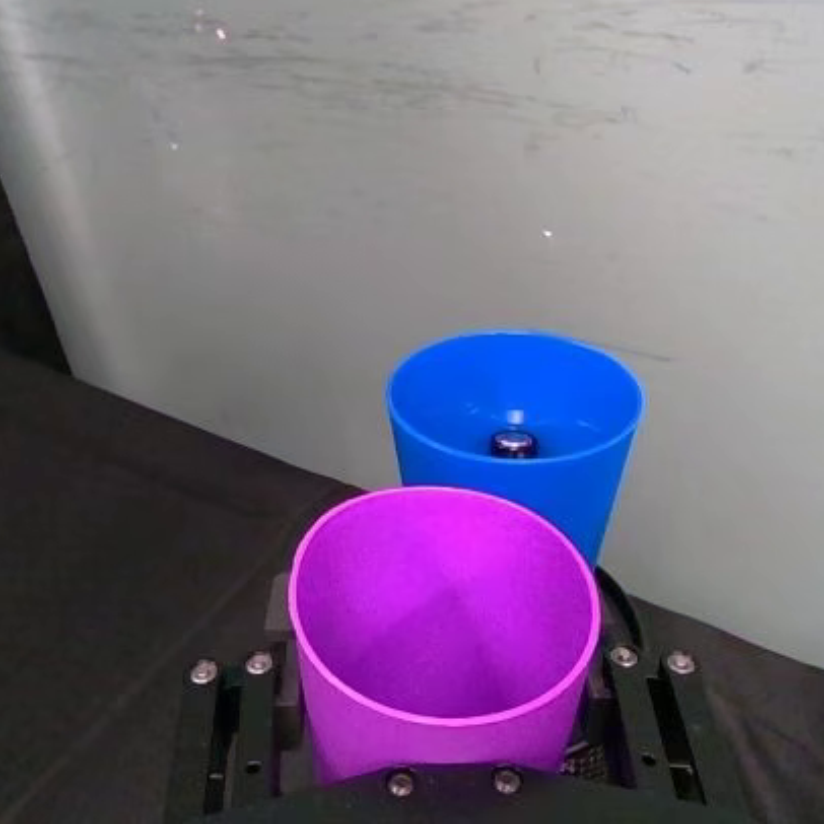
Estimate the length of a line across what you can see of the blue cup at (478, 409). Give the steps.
True size ~ 6.3 cm
Edge pixels: (392, 375), (624, 468)
Size in pixels = sqrt((624 - 392)**2 + (468 - 375)**2) = 250 px
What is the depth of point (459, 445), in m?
0.223
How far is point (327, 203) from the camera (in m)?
0.734
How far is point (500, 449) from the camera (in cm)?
22.2
